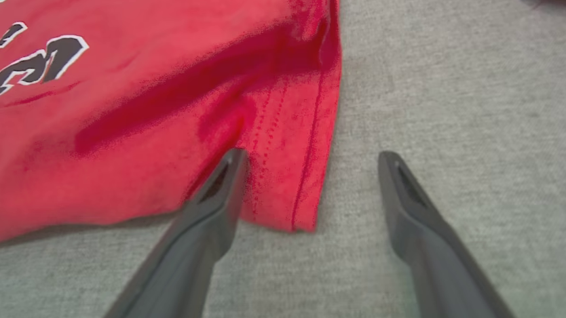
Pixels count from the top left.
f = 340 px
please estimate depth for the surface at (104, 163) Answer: 122 millimeters.
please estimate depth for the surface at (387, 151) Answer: 101 millimeters.
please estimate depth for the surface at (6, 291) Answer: 128 millimeters.
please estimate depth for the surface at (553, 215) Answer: 87 millimeters.
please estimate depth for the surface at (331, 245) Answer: 102 millimeters.
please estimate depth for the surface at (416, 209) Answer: 80 millimeters.
